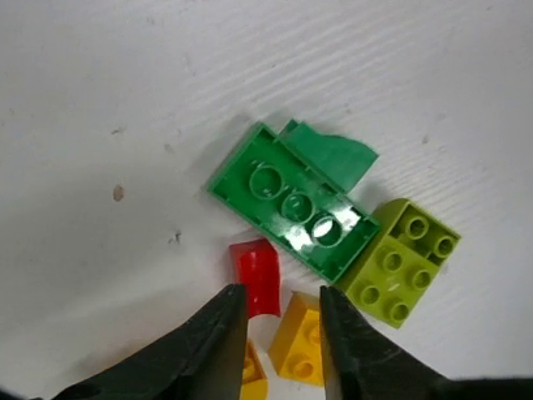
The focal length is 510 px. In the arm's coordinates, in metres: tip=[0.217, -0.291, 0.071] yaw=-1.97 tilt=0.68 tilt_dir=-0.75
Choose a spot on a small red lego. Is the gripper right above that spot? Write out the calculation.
Small red lego: pixel (253, 258)
Spot straight below the gripper: (252, 254)
Error right in the picture ~ 0.000 m
Error up in the picture ~ -0.002 m
Picture right, in the arm's axes = (cos(yaw), sin(yaw)) = (cos(-1.97), sin(-1.97)) = (-0.389, -0.921)
Picture up, in the arm's axes = (-sin(yaw), cos(yaw)) = (0.921, -0.389)
Move = error right * picture right + error up * picture up = 0.000 * (-0.389, -0.921) + (-0.002) * (0.921, -0.389) = (-0.002, 0.001) m
Goal = tip + move = (0.217, -0.291) + (-0.002, 0.001) = (0.215, -0.290) m
Distance to move = sqrt((-0.002)**2 + 0.001**2) = 0.002 m
Lined up (within 0.02 m)? 0.002 < 0.02, so yes
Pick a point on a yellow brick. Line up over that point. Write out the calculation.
Yellow brick: pixel (297, 343)
Spot straight below the gripper: (252, 254)
Error right in the picture ~ 0.016 m
Error up in the picture ~ -0.037 m
Picture right, in the arm's axes = (cos(yaw), sin(yaw)) = (cos(-1.97), sin(-1.97)) = (-0.389, -0.921)
Picture up, in the arm's axes = (-sin(yaw), cos(yaw)) = (0.921, -0.389)
Move = error right * picture right + error up * picture up = 0.016 * (-0.389, -0.921) + (-0.037) * (0.921, -0.389) = (-0.040, 0.000) m
Goal = tip + move = (0.217, -0.291) + (-0.040, 0.000) = (0.177, -0.291) m
Distance to move = sqrt((-0.040)**2 + 0.000**2) = 0.040 m
Lined up to begin with (within 0.02 m)? 0.040 >= 0.02, so no
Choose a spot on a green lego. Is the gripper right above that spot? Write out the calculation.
Green lego: pixel (392, 272)
Spot straight below the gripper: (252, 254)
Error right in the picture ~ 0.053 m
Error up in the picture ~ -0.010 m
Picture right, in the arm's axes = (cos(yaw), sin(yaw)) = (cos(-1.97), sin(-1.97)) = (-0.389, -0.921)
Picture up, in the arm's axes = (-sin(yaw), cos(yaw)) = (0.921, -0.389)
Move = error right * picture right + error up * picture up = 0.053 * (-0.389, -0.921) + (-0.010) * (0.921, -0.389) = (-0.030, -0.045) m
Goal = tip + move = (0.217, -0.291) + (-0.030, -0.045) = (0.187, -0.336) m
Distance to move = sqrt((-0.030)**2 + (-0.045)**2) = 0.054 m
Lined up (within 0.02 m)? 0.054 >= 0.02, so no
